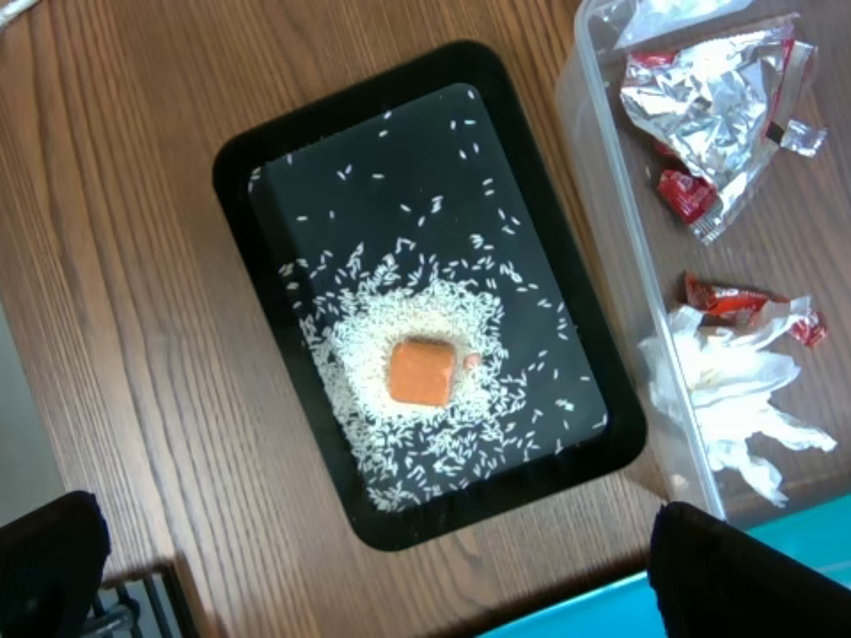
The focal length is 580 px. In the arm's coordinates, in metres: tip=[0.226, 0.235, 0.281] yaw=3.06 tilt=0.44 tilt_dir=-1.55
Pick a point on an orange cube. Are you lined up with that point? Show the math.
Orange cube: pixel (422, 362)
Where the gripper would land: (396, 368)
Gap right in the image ~ 0.016 m
Gap up in the image ~ 0.004 m
Image right, in the arm's axes = (cos(yaw), sin(yaw)) = (cos(3.06), sin(3.06)) = (-0.997, 0.082)
Image up, in the arm's axes = (-sin(yaw), cos(yaw)) = (-0.082, -0.997)
Move = gap right * image right + gap up * image up = 0.016 * (-0.997, 0.082) + 0.004 * (-0.082, -0.997) = (-0.016, -0.003) m
Target = tip + move = (0.226, 0.235) + (-0.016, -0.003) = (0.210, 0.232) m
Distance to move = sqrt((-0.016)**2 + (-0.003)**2) = 0.016 m
Lined up (within 0.02 m)? 0.016 < 0.02, so yes
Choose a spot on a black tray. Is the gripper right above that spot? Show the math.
Black tray: pixel (461, 62)
Where the gripper would land: (396, 368)
Gap right in the image ~ 0.039 m
Gap up in the image ~ 0.194 m
Image right, in the arm's axes = (cos(yaw), sin(yaw)) = (cos(3.06), sin(3.06)) = (-0.997, 0.082)
Image up, in the arm's axes = (-sin(yaw), cos(yaw)) = (-0.082, -0.997)
Move = gap right * image right + gap up * image up = 0.039 * (-0.997, 0.082) + 0.194 * (-0.082, -0.997) = (-0.055, -0.190) m
Target = tip + move = (0.226, 0.235) + (-0.055, -0.190) = (0.171, 0.045) m
Distance to move = sqrt((-0.055)**2 + (-0.190)**2) = 0.198 m
Lined up (within 0.02 m)? 0.198 >= 0.02, so no
